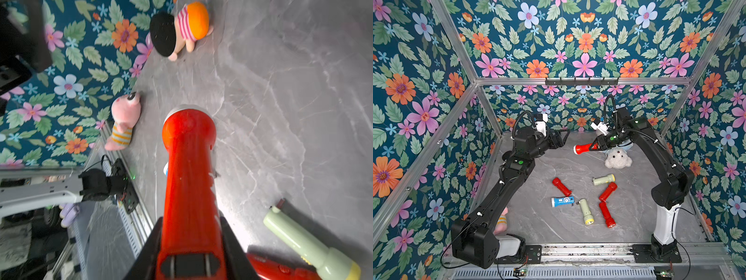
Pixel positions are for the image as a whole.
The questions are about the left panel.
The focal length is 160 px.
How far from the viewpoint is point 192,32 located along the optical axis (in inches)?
15.93

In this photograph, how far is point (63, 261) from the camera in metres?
0.818

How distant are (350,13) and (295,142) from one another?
225 millimetres

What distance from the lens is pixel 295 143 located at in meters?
0.290

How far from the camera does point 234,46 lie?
0.385 m

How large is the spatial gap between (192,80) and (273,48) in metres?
0.207

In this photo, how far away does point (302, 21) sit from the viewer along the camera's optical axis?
0.996ft

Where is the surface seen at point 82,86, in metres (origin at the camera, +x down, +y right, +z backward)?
(-0.189, -0.393, -0.587)

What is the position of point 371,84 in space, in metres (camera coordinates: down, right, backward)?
(-0.080, 0.287, -0.239)

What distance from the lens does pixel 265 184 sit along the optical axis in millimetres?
312

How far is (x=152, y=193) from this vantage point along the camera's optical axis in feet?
1.618

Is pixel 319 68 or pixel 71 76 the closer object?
pixel 319 68

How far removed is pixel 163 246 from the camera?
0.063m

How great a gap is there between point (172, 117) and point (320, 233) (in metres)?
0.315

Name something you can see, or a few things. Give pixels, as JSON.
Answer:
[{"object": "flashlight", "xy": [189, 170]}]

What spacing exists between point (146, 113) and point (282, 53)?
42.3cm

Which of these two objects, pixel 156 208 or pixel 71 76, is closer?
pixel 156 208

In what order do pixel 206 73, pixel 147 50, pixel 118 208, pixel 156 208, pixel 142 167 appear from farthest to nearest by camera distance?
pixel 147 50 > pixel 118 208 > pixel 142 167 > pixel 156 208 > pixel 206 73
